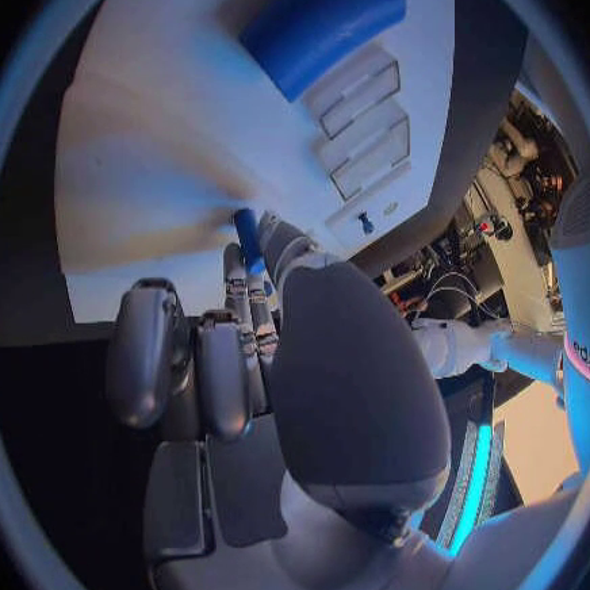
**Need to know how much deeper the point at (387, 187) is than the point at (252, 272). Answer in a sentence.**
The gap is 1.9 inches.

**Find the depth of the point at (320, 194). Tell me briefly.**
Roughly 6.3 inches.

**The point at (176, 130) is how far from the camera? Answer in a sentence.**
The point at (176, 130) sits about 2.7 inches away.

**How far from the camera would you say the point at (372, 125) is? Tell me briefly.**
3.7 inches or so.

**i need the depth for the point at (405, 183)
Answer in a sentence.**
I'd estimate 7.3 inches.

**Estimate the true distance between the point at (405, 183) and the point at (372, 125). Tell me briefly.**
approx 4.9 inches

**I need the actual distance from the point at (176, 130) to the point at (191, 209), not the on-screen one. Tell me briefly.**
Best guess: 1.9 inches.

